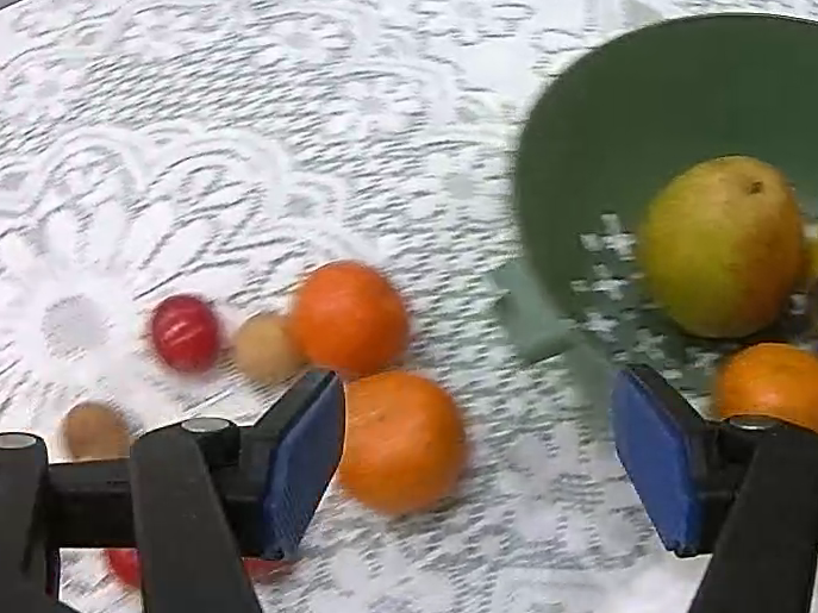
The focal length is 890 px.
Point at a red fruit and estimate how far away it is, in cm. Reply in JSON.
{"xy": [185, 330], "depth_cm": 31.3}
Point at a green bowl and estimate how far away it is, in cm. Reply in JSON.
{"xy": [784, 107], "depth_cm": 35.6}
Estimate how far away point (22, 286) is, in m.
0.356
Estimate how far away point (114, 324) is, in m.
0.342
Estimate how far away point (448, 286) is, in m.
0.355
